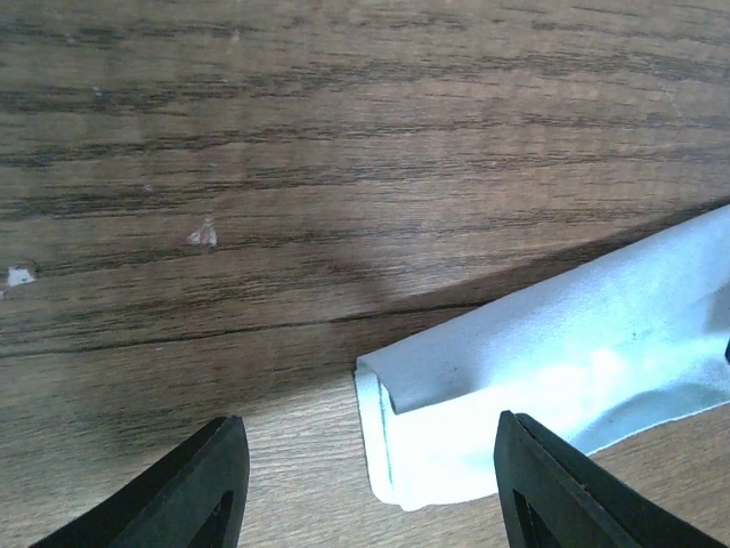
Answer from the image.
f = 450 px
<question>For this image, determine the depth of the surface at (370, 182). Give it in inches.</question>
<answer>3.9 in from the camera.</answer>
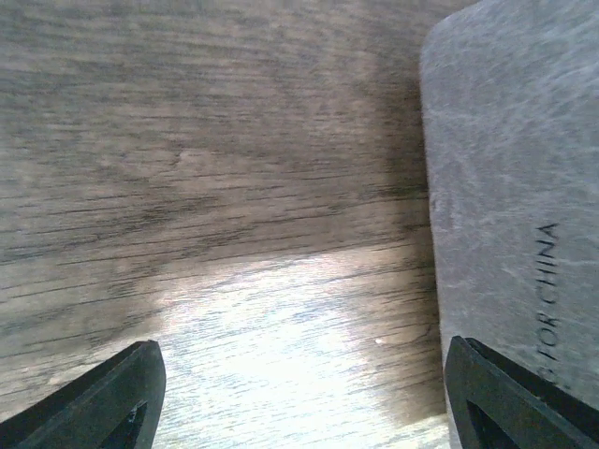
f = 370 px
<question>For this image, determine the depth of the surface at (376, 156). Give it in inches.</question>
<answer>4.6 in from the camera.</answer>
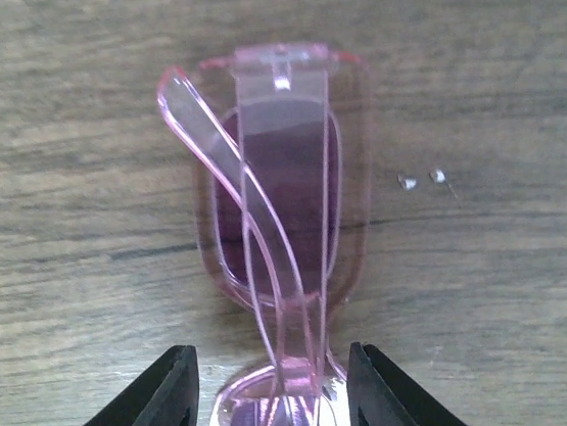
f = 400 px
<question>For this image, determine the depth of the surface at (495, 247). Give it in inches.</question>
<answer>4.2 in from the camera.</answer>
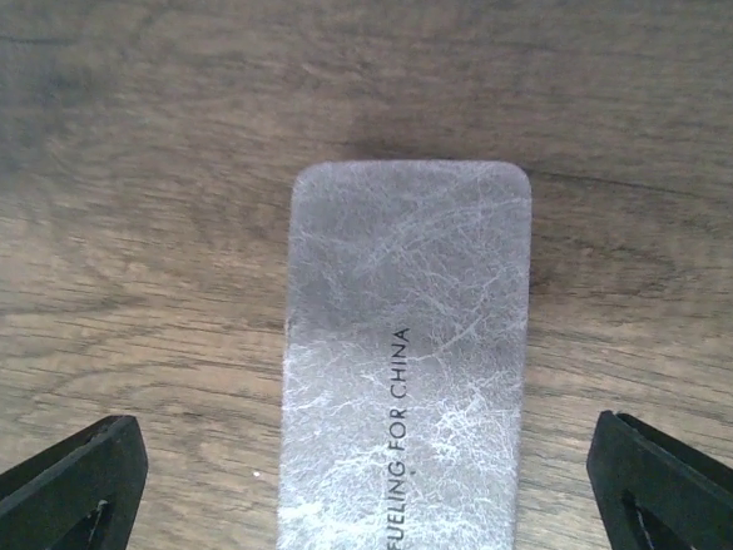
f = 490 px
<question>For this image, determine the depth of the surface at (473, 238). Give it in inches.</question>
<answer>4.9 in from the camera.</answer>
